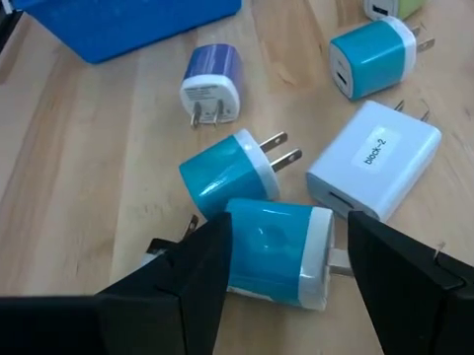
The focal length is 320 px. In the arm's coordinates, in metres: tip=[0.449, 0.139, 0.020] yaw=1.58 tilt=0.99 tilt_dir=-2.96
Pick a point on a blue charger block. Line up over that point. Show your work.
Blue charger block: at (281, 231)
Spot straight below the gripper: (298, 233)
Error right in the image ≈ -0.006 m
Error up in the image ≈ 0.001 m
Image right, in the arm's axes = (cos(yaw), sin(yaw)) = (cos(1.58), sin(1.58)) = (-0.009, 1.000)
Image up, in the arm's axes = (-sin(yaw), cos(yaw)) = (-1.000, -0.009)
Move = error right × image right + error up × image up = -0.006 × (-0.009, 1.000) + 0.001 × (-1.000, -0.009) = (-0.001, -0.006) m
Target = tip + move = (0.449, 0.139) + (-0.001, -0.006) = (0.448, 0.133) m
Length of the move = √((-0.001)² + (-0.006)²) = 0.006 m
Lined up before the move (within 0.02 m)? 0.006 < 0.02, so yes
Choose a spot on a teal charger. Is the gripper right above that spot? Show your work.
Teal charger: at (373, 52)
Spot straight below the gripper: (298, 233)
Error right in the image ≈ 0.042 m
Error up in the image ≈ 0.091 m
Image right, in the arm's axes = (cos(yaw), sin(yaw)) = (cos(1.58), sin(1.58)) = (-0.009, 1.000)
Image up, in the arm's axes = (-sin(yaw), cos(yaw)) = (-1.000, -0.009)
Move = error right × image right + error up × image up = 0.042 × (-0.009, 1.000) + 0.091 × (-1.000, -0.009) = (-0.091, 0.041) m
Target = tip + move = (0.449, 0.139) + (-0.091, 0.041) = (0.358, 0.180) m
Length of the move = √((-0.091)² + 0.041²) = 0.100 m
Lined up (within 0.02 m)? 0.100 ≥ 0.02, so no
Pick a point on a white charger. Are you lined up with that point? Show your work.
White charger: at (367, 169)
Spot straight below the gripper: (298, 233)
Error right in the image ≈ 0.027 m
Error up in the image ≈ 0.027 m
Image right, in the arm's axes = (cos(yaw), sin(yaw)) = (cos(1.58), sin(1.58)) = (-0.009, 1.000)
Image up, in the arm's axes = (-sin(yaw), cos(yaw)) = (-1.000, -0.009)
Move = error right × image right + error up × image up = 0.027 × (-0.009, 1.000) + 0.027 × (-1.000, -0.009) = (-0.027, 0.027) m
Target = tip + move = (0.449, 0.139) + (-0.027, 0.027) = (0.422, 0.166) m
Length of the move = √((-0.027)² + 0.027²) = 0.038 m
Lined up (within 0.02 m)? 0.038 ≥ 0.02, so no
